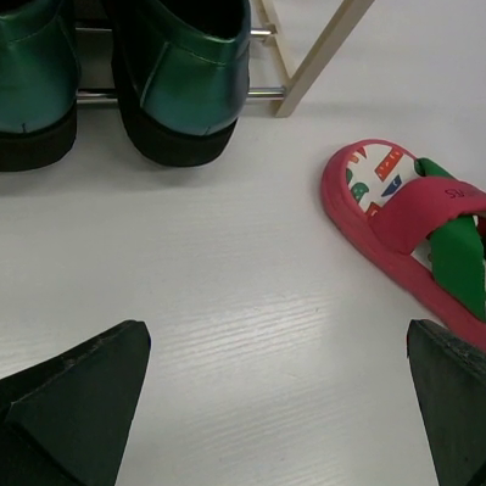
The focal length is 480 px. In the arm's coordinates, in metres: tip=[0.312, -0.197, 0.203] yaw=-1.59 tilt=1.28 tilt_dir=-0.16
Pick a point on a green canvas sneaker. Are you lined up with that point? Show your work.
Green canvas sneaker: at (183, 31)
Going straight down, the gripper lands at: (165, 395)
Gap right in the picture ≈ -0.031 m, after correcting for the viewing angle (in raw pixels, the point is right of the landing spot)
Gap up in the picture ≈ 0.165 m
Picture right, in the arm's axes = (cos(yaw), sin(yaw)) = (cos(-1.59), sin(-1.59)) = (-0.019, -1.000)
Picture up, in the arm's axes = (-sin(yaw), cos(yaw)) = (1.000, -0.019)
Move = gap right * picture right + gap up * picture up = -0.031 * (-0.019, -1.000) + 0.165 * (1.000, -0.019) = (0.166, 0.028) m
Target = tip + move = (0.312, -0.197) + (0.166, 0.028) = (0.478, -0.169) m
Distance to move = sqrt(0.166^2 + 0.028^2) = 0.168 m
Lined up (within 0.02 m)? 0.168 >= 0.02, so no
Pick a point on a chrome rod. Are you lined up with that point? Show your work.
Chrome rod: at (93, 99)
Going straight down, the gripper lands at: (165, 395)
Gap right in the picture ≈ -0.073 m
Gap up in the picture ≈ 0.191 m
Picture right, in the arm's axes = (cos(yaw), sin(yaw)) = (cos(-1.59), sin(-1.59)) = (-0.019, -1.000)
Picture up, in the arm's axes = (-sin(yaw), cos(yaw)) = (1.000, -0.019)
Move = gap right * picture right + gap up * picture up = -0.073 * (-0.019, -1.000) + 0.191 * (1.000, -0.019) = (0.192, 0.069) m
Target = tip + move = (0.312, -0.197) + (0.192, 0.069) = (0.504, -0.128) m
Distance to move = sqrt(0.192^2 + 0.069^2) = 0.204 m
Lined up (within 0.02 m)? 0.204 >= 0.02, so no
